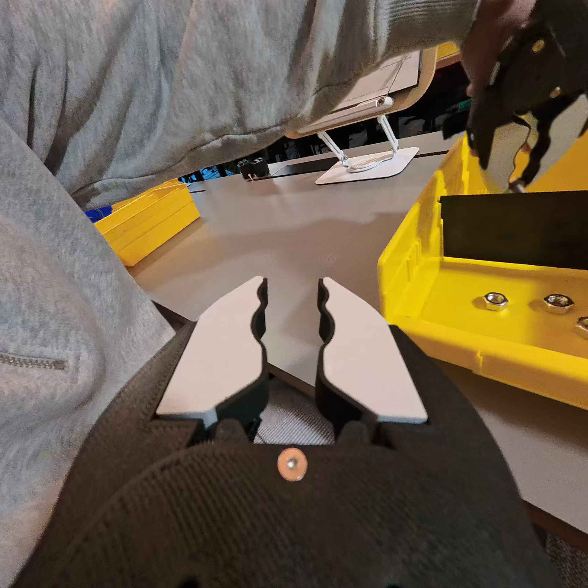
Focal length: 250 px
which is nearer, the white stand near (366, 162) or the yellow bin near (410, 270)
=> The yellow bin
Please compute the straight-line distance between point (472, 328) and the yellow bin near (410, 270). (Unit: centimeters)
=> 7.8 cm
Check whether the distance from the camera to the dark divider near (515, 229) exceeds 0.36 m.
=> No
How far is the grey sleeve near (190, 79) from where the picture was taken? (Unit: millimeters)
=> 228 mm
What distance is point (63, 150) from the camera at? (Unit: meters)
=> 0.217 m
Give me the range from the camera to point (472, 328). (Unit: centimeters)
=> 22.0 cm
